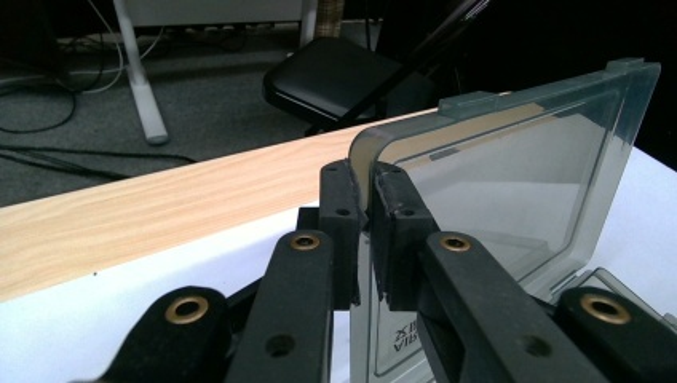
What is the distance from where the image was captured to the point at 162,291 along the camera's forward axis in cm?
21.4

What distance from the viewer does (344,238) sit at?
8.2cm

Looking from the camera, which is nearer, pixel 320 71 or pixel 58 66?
pixel 320 71

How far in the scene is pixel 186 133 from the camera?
4.247 feet

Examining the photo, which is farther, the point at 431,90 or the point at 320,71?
the point at 431,90

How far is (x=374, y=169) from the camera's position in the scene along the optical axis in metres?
0.100

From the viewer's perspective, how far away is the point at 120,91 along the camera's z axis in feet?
4.544

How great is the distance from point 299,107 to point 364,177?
759 millimetres

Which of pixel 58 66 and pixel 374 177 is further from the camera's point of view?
pixel 58 66

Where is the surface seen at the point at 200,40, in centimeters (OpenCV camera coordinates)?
(-72.2, -79.0, 180.1)

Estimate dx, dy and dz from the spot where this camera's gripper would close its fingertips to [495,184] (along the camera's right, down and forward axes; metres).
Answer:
(0.065, -0.006, 0.054)

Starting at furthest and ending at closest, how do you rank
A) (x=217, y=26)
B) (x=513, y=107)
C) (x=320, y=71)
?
(x=217, y=26) → (x=320, y=71) → (x=513, y=107)

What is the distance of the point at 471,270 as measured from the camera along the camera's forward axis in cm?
6.4

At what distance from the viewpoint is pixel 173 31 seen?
1.798m

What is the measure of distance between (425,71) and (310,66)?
69.9cm

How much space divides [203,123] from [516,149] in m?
1.360

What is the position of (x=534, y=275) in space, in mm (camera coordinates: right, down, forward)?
(125, 53, 220)

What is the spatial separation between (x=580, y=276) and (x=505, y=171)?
12.4 cm

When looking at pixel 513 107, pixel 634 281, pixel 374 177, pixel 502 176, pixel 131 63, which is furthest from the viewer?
pixel 131 63

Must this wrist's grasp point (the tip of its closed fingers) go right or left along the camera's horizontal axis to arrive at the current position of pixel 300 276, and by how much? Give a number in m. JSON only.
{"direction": "left", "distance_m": 0.017}

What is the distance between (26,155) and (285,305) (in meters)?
1.421

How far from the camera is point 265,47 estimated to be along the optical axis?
1.880 meters

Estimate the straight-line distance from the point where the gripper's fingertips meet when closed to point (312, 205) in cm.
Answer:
20.4

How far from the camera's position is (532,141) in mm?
166

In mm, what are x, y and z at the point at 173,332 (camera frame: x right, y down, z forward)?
(-26, 22, 54)

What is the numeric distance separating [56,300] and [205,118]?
1.279 meters

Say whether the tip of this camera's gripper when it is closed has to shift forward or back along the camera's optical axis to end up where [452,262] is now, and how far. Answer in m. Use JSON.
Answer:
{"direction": "back", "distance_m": 0.046}
